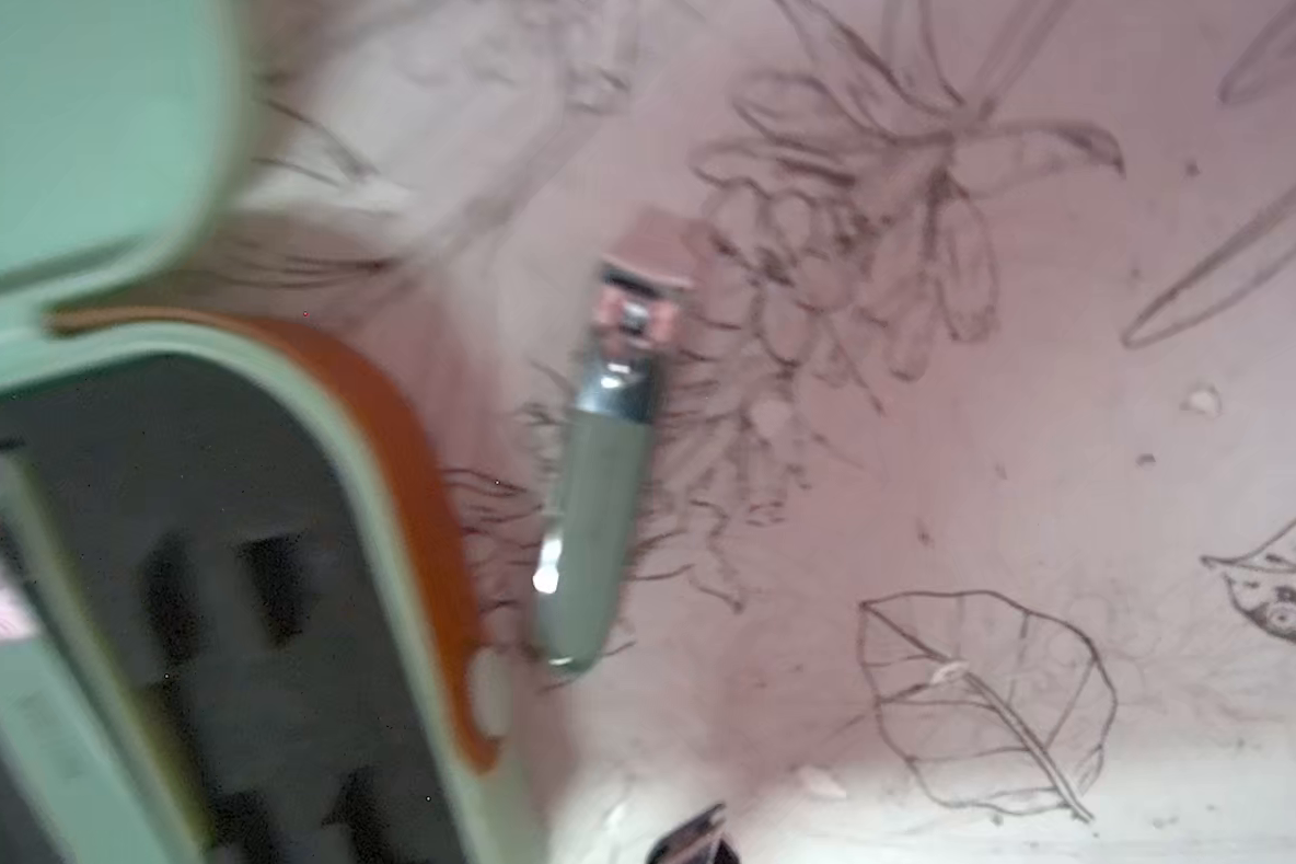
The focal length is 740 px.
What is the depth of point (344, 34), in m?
0.09
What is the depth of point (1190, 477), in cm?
10.5
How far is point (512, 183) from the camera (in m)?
0.10
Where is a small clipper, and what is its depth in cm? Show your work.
Position in the image: (644, 283)
Opposite edges: (568, 431), (652, 450)
Apparent size = sqrt((652 - 568)^2 + (450 - 431)^2) = 86 px
Real size: about 1.1 cm
Depth = focal length * real size / apparent size = 740 * 1.1 / 86 = 9.5 cm
